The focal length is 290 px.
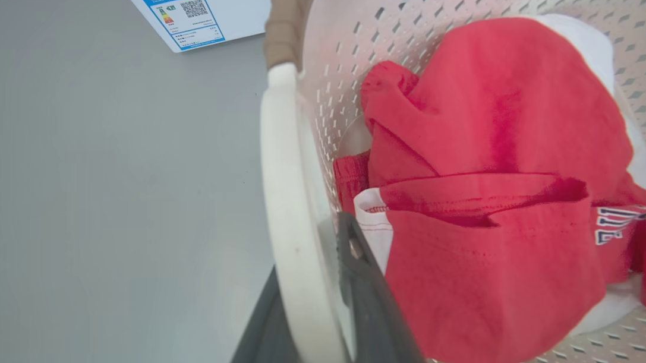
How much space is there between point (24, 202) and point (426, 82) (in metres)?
0.620

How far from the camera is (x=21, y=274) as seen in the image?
0.427m

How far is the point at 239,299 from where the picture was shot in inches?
16.34

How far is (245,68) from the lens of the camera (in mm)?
477

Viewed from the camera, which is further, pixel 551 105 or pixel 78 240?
pixel 78 240

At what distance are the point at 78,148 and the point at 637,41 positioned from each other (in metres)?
0.677

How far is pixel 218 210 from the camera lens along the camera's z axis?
1.454 ft

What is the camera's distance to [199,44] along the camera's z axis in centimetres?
46.3

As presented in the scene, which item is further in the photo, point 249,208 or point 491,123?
point 249,208

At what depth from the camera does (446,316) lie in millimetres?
152

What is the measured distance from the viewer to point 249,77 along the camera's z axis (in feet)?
1.555

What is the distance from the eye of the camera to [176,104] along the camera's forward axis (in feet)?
1.548

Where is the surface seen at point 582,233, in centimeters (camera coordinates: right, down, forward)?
(15.5, 3.1, 16.5)

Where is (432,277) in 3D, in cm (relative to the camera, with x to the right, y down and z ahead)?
(5.7, 5.0, 15.1)

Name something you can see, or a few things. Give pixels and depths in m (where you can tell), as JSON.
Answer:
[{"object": "red shirt", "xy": [503, 152], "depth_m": 0.177}, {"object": "laundry basket", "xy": [634, 14]}]

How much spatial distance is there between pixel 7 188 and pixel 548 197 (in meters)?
0.717

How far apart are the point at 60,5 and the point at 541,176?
766mm
